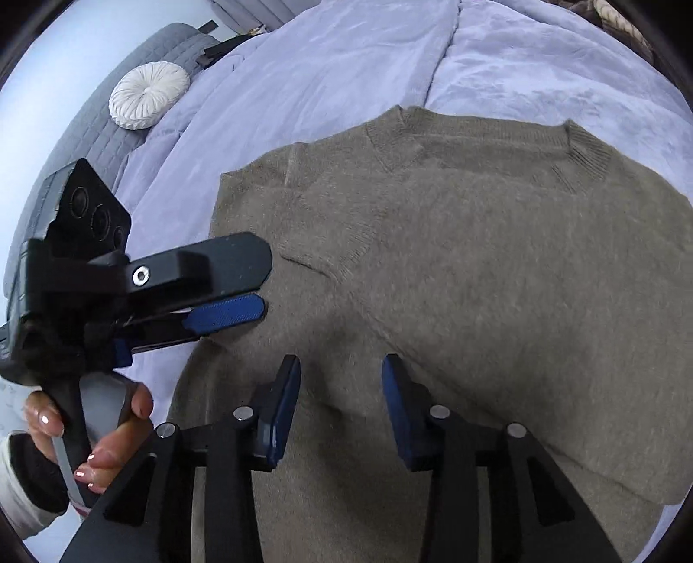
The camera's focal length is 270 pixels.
Question: Distance of the spot at 440,209 from the lens (cm)?
Answer: 13.1

Question: distance camera the spot at 495,438
Report lengths in cm.
Answer: 6.6

Question: Estimate the distance from the camera to the spot at 366,208. Report lengths in cm.
Answer: 15.6

Question: What's the depth of the spot at 388,230 in this frame (cm)?
Answer: 14.4

Question: Are the camera and the spot at 539,190 more than 30 cm apart? Reply YES or NO.
Answer: NO

Question: is the spot at 337,248 further away than 20 cm from cam
Reply YES or NO.
Answer: NO

Question: Distance between the spot at 388,230 and the spot at 337,248 please
Report lengths in cm.
Answer: 3.3

Question: How far back from the lens is the spot at 244,87 (cm)?
Answer: 34.8

